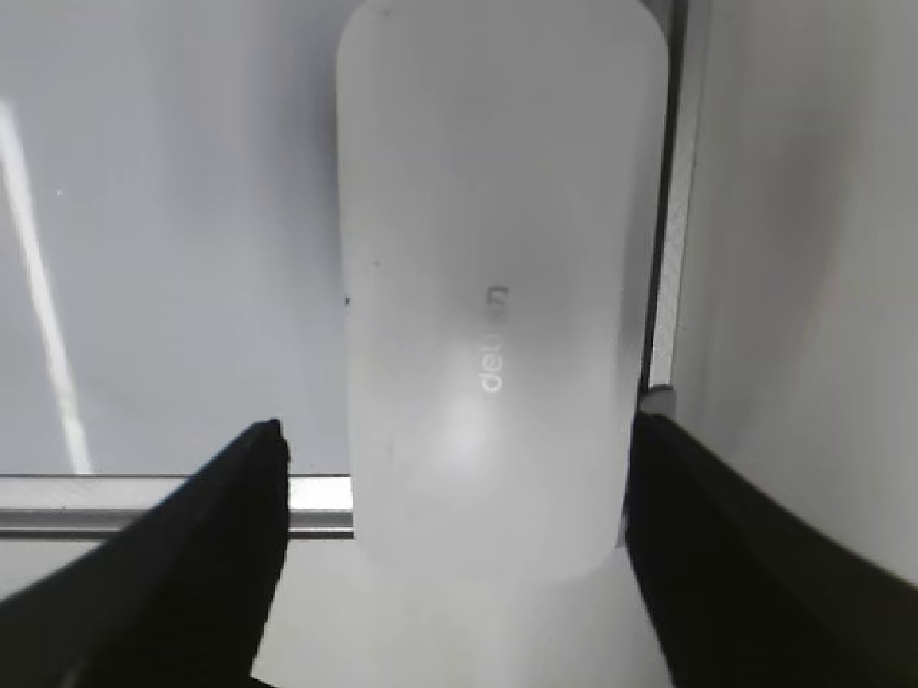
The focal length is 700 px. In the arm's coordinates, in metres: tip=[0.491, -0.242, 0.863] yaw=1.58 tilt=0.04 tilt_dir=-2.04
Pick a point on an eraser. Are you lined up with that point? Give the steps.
Eraser: pixel (488, 287)
Spot straight below the gripper: (458, 364)
Offset right in the image ≈ 0.006 m
Offset up in the image ≈ 0.018 m
Image right, in the arm's axes = (cos(yaw), sin(yaw)) = (cos(1.58), sin(1.58)) = (-0.009, 1.000)
Image up, in the arm's axes = (-sin(yaw), cos(yaw)) = (-1.000, -0.009)
Move = offset right × image right + offset up × image up = 0.006 × (-0.009, 1.000) + 0.018 × (-1.000, -0.009) = (-0.018, 0.006) m
Target = tip + move = (0.491, -0.242) + (-0.018, 0.006) = (0.473, -0.236) m
Length of the move = √((-0.018)² + 0.006²) = 0.019 m
Lined up (within 0.02 m)? 0.019 < 0.02, so yes
